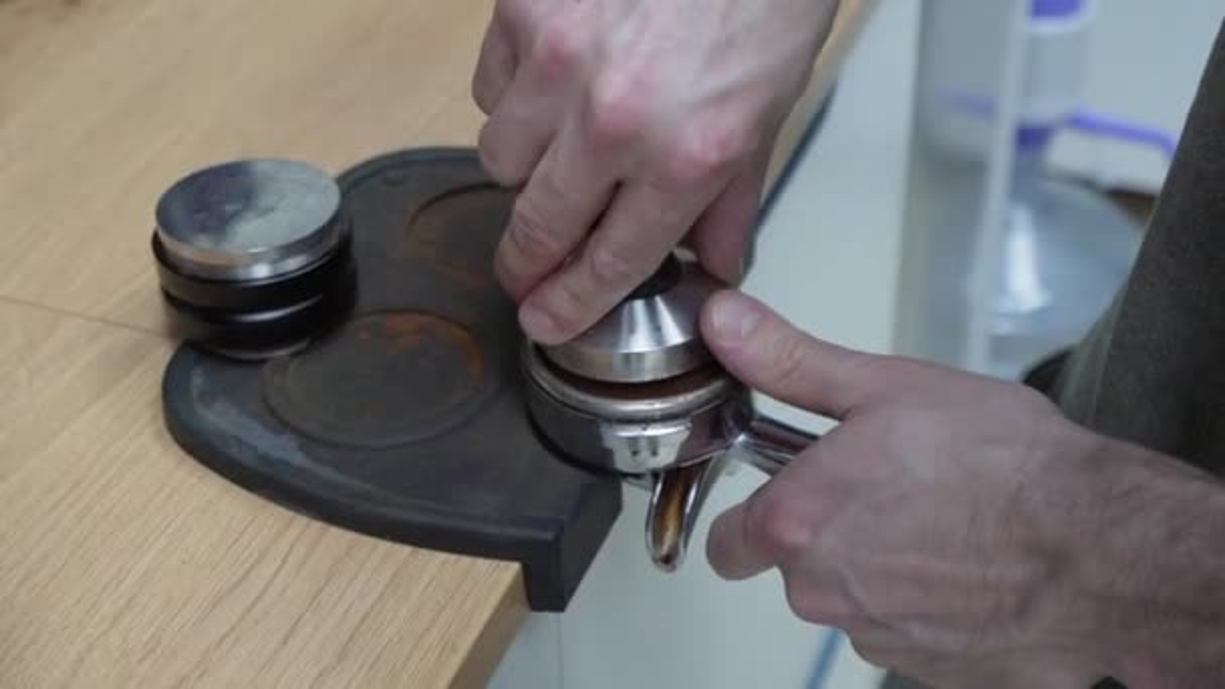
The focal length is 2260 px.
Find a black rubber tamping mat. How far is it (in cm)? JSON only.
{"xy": [405, 391], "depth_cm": 70.6}
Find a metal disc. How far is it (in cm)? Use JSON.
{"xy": [250, 218], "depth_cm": 71.2}
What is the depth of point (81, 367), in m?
0.724
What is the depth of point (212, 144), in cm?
82.0
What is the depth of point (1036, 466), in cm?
67.4
